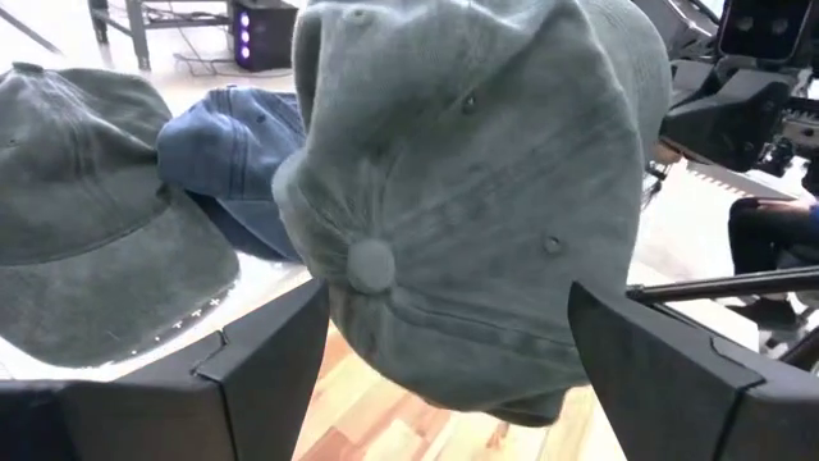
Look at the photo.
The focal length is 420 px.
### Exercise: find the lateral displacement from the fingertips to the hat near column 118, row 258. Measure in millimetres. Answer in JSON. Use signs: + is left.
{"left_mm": 199}

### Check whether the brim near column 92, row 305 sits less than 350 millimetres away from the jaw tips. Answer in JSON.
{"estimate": true}

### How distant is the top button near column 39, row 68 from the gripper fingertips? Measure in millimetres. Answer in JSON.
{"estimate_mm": 345}

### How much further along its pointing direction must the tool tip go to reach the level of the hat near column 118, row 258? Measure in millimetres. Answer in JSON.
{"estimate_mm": 144}

